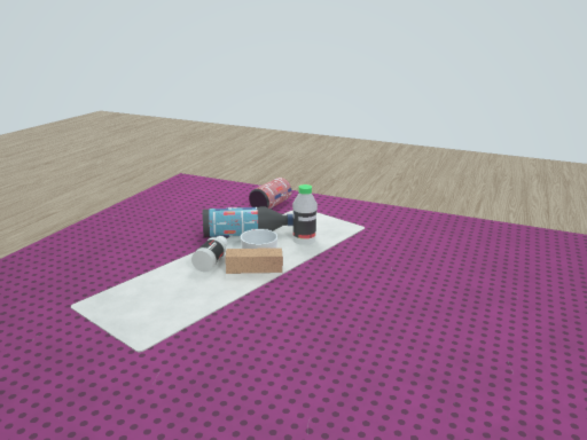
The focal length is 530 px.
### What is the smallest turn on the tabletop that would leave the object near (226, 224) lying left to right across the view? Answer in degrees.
8

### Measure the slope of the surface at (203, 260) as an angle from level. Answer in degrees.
89

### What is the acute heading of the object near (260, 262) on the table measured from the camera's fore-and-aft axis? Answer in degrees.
86

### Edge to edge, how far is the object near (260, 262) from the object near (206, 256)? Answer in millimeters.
11

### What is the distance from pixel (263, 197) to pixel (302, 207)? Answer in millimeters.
223

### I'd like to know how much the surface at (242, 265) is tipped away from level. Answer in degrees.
90

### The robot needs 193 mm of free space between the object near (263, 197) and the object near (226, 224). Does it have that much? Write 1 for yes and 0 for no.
0

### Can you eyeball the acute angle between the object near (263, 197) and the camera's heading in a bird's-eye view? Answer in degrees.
31

